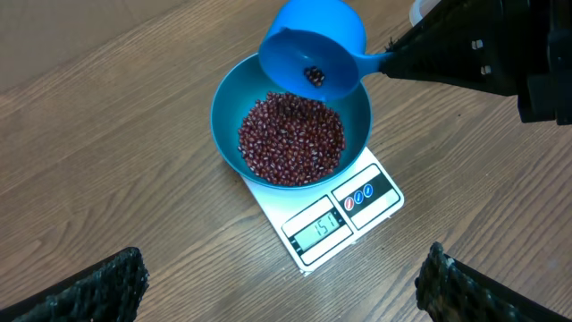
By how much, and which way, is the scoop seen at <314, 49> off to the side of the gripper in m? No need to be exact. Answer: right by 0.02 m
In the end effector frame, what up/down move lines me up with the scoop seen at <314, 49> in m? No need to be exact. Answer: up by 0.05 m
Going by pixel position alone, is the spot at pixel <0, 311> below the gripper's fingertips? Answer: yes
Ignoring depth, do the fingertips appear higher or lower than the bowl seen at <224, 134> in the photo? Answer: lower
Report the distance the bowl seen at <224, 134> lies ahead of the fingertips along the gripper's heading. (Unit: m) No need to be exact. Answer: 0.23 m
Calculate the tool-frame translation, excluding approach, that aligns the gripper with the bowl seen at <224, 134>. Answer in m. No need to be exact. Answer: left by 0.07 m; down by 0.04 m
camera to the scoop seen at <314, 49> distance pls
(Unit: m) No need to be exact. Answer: 0.24 m
